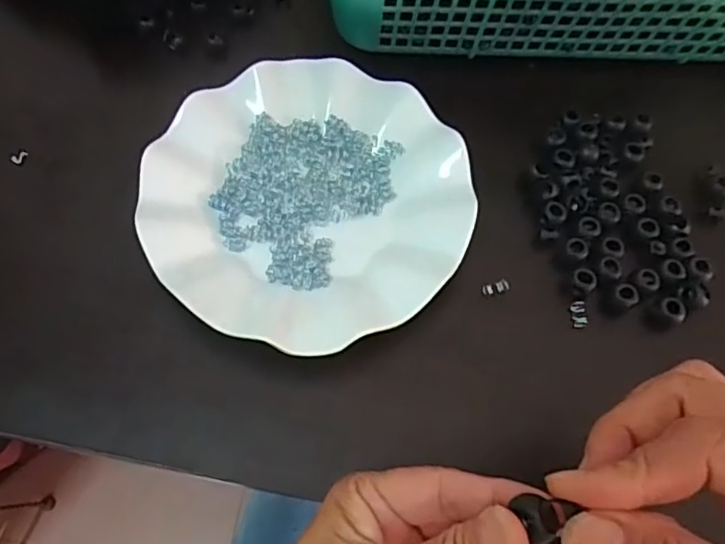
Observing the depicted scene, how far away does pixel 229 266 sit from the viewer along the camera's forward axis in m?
0.318

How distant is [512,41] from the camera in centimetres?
38.6

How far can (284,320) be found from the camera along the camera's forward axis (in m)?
0.304

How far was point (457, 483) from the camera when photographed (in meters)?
0.219

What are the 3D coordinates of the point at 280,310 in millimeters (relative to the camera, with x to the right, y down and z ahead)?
(-44, 21, 308)

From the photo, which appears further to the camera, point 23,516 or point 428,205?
point 23,516

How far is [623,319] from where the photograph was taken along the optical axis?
0.336 meters

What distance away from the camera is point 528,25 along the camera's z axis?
0.370m

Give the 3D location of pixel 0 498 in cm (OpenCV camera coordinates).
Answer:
(-58.9, 36.9, 91.6)

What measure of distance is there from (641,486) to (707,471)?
0.71 inches

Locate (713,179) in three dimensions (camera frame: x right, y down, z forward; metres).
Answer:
(0.204, -0.054, 0.359)

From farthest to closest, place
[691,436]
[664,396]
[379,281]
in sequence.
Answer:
[379,281], [664,396], [691,436]

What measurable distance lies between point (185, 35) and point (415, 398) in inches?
11.41

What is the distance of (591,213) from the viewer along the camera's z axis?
347 millimetres

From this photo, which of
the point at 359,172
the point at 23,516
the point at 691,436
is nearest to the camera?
the point at 691,436

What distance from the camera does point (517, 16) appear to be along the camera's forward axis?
0.362 metres

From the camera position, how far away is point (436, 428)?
1.058ft

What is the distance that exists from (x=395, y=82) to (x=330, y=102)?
0.138 feet

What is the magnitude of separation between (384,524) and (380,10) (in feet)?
0.940

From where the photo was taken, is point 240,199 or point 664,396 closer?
point 664,396

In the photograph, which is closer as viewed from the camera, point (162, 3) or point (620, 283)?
point (620, 283)

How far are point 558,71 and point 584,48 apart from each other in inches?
0.84

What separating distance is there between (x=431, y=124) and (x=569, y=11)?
10.6 centimetres
